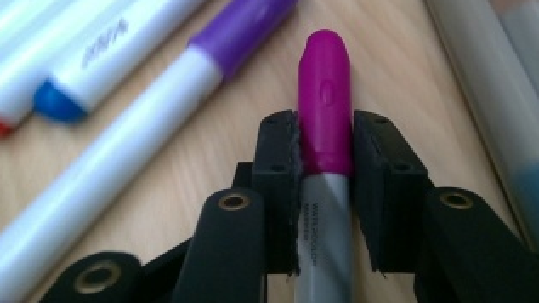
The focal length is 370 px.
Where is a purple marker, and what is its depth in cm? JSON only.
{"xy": [322, 291], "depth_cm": 7.8}
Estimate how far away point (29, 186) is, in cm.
10.9
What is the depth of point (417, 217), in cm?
7.4
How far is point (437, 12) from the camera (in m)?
0.127
